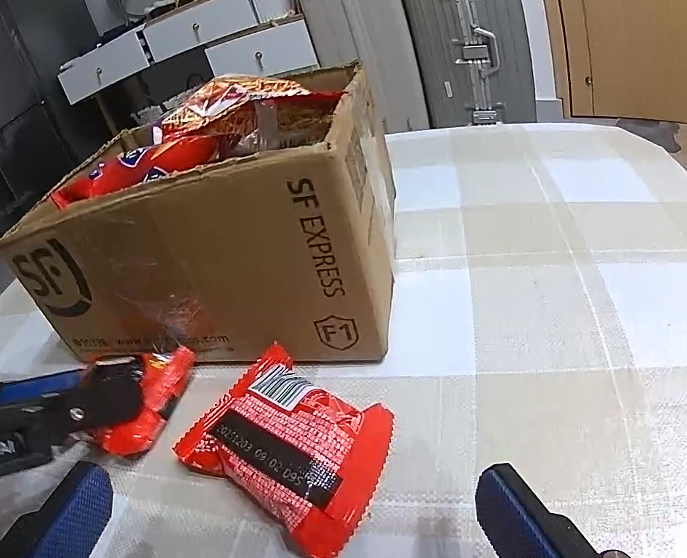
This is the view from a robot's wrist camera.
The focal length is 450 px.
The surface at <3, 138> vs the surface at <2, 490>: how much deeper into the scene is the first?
around 60.2 inches
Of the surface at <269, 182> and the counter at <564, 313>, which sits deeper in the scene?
the counter at <564, 313>
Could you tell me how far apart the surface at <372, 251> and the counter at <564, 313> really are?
around 4.2 inches
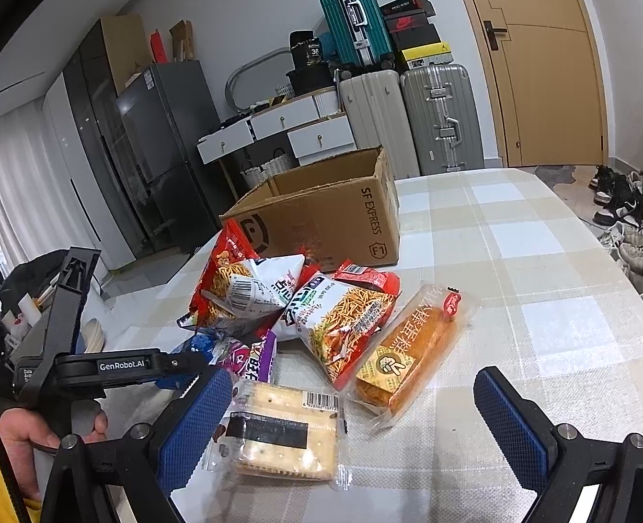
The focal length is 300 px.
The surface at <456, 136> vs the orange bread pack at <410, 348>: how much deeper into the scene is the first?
around 48.1 inches
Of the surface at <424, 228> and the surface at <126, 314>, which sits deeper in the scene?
the surface at <126, 314>
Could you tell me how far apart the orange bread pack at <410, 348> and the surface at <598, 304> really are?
around 7.9 inches
